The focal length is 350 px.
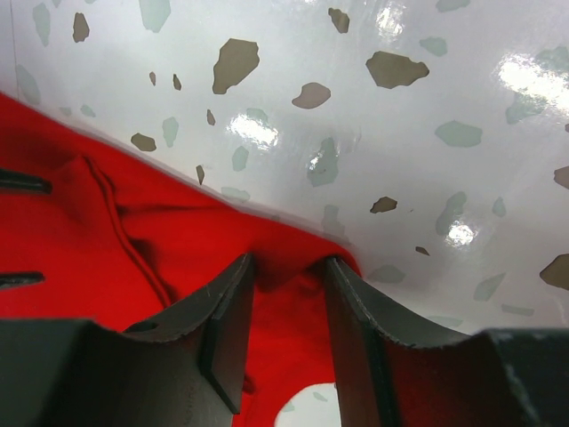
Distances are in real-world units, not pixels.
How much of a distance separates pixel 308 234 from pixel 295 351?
67mm

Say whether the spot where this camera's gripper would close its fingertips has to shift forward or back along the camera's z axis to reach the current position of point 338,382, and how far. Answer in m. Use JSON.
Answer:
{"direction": "back", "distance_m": 0.040}

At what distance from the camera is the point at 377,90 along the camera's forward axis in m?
0.117

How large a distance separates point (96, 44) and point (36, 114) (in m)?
0.058

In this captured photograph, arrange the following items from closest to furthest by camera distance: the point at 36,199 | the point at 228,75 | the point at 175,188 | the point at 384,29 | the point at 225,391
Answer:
the point at 225,391, the point at 384,29, the point at 228,75, the point at 175,188, the point at 36,199

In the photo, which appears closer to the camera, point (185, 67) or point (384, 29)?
point (384, 29)

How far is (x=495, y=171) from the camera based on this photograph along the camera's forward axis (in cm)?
11.4

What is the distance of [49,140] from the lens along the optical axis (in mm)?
175

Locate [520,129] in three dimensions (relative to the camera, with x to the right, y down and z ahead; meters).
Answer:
(0.071, -0.028, 0.107)

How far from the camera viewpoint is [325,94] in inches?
4.85

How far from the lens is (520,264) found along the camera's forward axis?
124 mm

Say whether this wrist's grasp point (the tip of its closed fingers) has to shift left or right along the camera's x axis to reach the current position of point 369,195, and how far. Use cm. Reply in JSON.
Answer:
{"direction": "right", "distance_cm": 3.1}

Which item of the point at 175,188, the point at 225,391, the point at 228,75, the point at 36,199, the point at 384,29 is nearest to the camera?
the point at 225,391

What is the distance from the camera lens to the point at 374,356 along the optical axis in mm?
63

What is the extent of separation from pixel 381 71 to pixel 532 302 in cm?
10.0

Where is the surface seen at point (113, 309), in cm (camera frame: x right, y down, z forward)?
(-10.6, 5.4, 20.7)

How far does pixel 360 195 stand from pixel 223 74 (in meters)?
0.070

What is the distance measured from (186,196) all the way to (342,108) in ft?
0.263

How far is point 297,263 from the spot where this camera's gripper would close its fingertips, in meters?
0.004

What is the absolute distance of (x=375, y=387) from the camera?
0.061m

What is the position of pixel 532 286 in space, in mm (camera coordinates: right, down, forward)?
(88, 24, 126)

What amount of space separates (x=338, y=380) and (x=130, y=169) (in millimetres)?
129

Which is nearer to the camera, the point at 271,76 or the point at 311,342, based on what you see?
the point at 271,76

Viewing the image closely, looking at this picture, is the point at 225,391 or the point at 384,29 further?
the point at 384,29

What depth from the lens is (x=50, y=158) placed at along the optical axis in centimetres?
17.9

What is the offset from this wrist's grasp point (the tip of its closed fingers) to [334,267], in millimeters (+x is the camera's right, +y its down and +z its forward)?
(17, -1, -24)

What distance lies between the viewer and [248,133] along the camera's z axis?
0.460 ft
